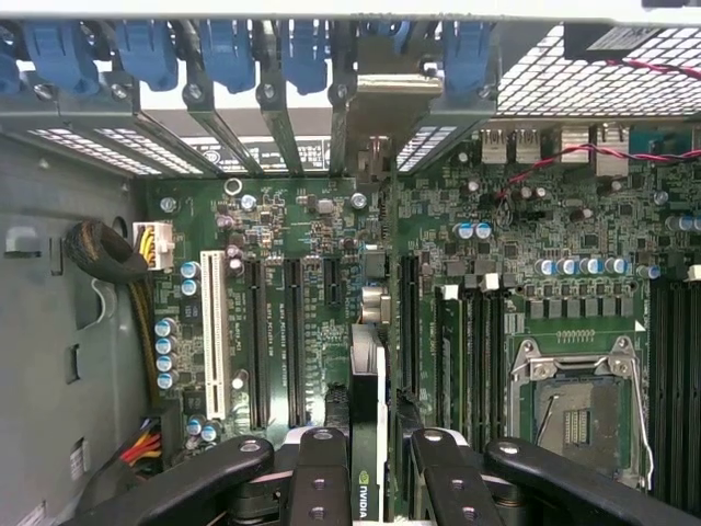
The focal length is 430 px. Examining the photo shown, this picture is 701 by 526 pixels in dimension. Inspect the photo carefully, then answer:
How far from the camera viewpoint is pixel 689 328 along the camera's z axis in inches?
9.56

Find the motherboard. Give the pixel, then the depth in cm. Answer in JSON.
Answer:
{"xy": [273, 219], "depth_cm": 22.9}

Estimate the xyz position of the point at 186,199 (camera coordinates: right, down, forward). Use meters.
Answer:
(-0.086, -0.036, 0.226)

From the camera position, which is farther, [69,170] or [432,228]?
[432,228]

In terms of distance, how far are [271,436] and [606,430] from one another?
7.45 inches

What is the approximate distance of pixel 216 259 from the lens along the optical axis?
216 millimetres

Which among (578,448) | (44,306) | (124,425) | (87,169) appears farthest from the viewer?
(578,448)

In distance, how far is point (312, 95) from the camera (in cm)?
12.1

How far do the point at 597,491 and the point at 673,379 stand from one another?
214 millimetres

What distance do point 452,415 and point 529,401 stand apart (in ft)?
0.15

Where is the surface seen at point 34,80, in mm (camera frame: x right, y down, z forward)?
(-84, -50, 114)

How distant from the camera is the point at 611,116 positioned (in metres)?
0.20

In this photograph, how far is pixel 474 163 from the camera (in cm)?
23.0

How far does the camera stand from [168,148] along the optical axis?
6.34 inches

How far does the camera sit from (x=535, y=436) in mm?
241

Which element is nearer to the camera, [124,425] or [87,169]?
[87,169]

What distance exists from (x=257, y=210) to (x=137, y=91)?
4.42 inches

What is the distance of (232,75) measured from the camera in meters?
0.11
